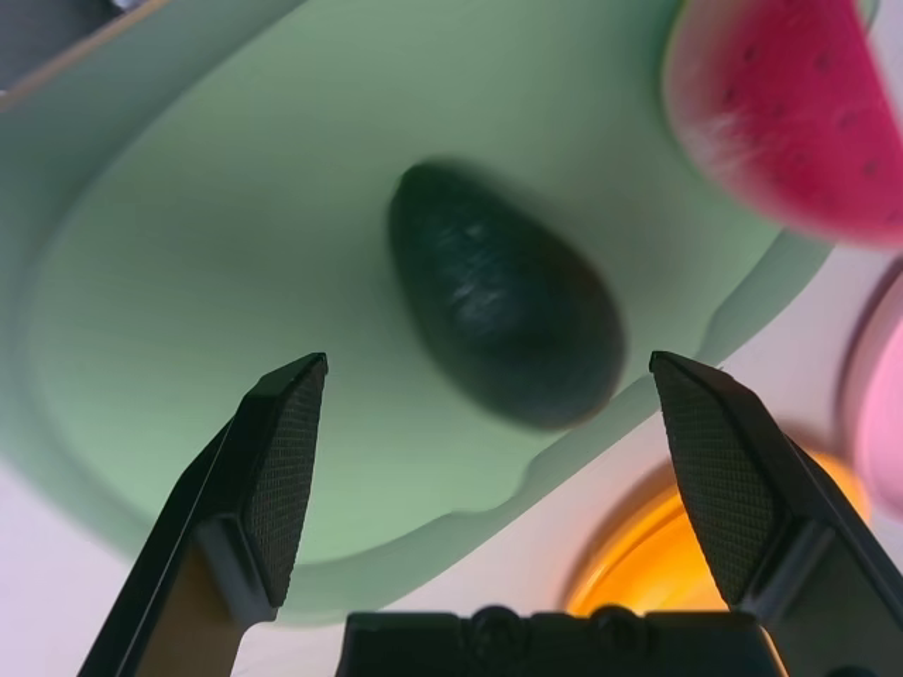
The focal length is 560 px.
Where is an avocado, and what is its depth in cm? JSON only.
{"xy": [507, 312], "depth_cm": 17.4}
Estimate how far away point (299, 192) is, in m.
0.16
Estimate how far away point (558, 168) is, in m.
0.18
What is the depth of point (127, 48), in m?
0.14
